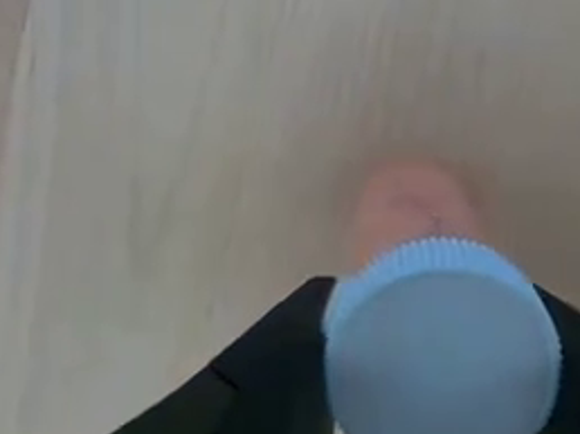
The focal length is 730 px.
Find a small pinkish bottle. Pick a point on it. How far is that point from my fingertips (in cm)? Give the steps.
Where the fingertips would meet: pixel (424, 319), depth ≈ 11.0 cm
Small pinkish bottle: pixel (443, 358), depth ≈ 8.1 cm
Ahead = object depth − fingertip depth = 8.1 − 11.0 = -2.9 cm
Right of the fingertips ≈ 0.0 cm
Down from the fingertips ≈ 0.0 cm
Straight-line distance = √(ahead² + right² + down²) = √((-2.9)² + 0.0² + 0.0²) = 2.9 cm
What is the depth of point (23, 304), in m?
0.14
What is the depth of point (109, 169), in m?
0.14
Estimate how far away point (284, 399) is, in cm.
6.9
